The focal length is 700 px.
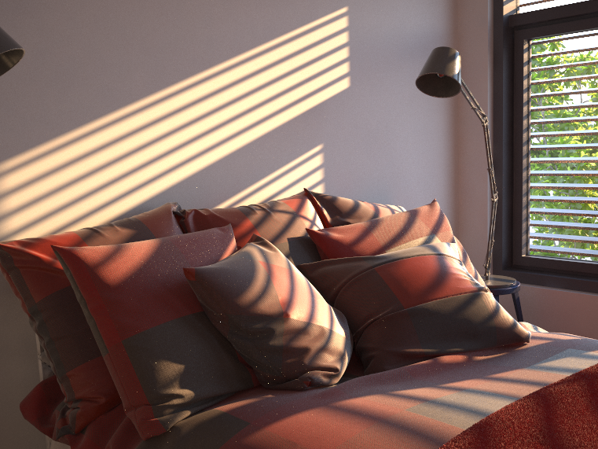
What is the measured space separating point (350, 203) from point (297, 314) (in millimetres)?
1068

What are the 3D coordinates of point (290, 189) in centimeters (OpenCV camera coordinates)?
(-4, -16, 320)

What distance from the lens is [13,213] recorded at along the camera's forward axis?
7.73 ft

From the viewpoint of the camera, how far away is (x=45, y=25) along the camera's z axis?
2.40 m

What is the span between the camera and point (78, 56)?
2.48 metres

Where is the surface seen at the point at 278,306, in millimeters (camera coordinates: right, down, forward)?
(-62, 247, 2092)

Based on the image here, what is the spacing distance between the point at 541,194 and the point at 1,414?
115 inches

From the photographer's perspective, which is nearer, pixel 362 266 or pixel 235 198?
pixel 362 266

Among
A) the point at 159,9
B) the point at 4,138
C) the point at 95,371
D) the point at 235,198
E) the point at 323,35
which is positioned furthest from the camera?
the point at 323,35

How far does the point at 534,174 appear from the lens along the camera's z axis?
3904mm

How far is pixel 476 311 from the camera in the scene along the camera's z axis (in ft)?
7.62

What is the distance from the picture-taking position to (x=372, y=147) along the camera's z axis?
356 centimetres

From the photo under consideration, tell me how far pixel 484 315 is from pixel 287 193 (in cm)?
118

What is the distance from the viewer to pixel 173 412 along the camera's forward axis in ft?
6.22

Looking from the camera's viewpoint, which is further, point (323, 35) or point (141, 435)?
point (323, 35)

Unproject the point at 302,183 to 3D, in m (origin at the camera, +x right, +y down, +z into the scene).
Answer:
(0.01, -0.19, 3.25)

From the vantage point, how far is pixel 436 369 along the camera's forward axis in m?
2.17

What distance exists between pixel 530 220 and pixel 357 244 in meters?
1.62

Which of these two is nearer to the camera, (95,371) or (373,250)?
(95,371)

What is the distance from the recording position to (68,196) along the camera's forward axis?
2487 mm

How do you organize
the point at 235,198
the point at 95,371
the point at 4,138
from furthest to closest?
the point at 235,198, the point at 4,138, the point at 95,371

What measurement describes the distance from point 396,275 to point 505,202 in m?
1.76

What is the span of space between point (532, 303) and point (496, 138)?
3.01 ft
